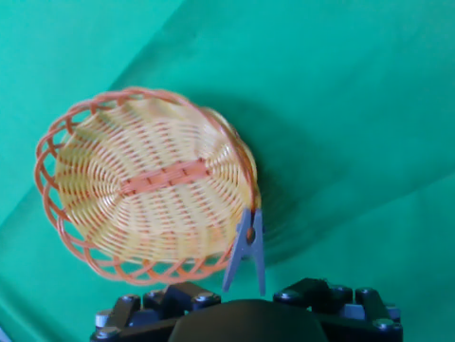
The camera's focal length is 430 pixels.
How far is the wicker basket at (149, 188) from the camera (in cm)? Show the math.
Physical size ≈ 15.1 cm
Edge pixels: (133, 89), (161, 282)
Size in pixels = sqrt((161 - 133)^2 + (282 - 89)^2) = 195 px
Distance from the camera = focal length * physical size / size in pixels = 430 * 15.1 / 195 = 33.3 cm
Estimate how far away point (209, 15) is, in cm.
28.8
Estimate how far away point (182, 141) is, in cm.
32.2
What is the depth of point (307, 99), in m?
0.276
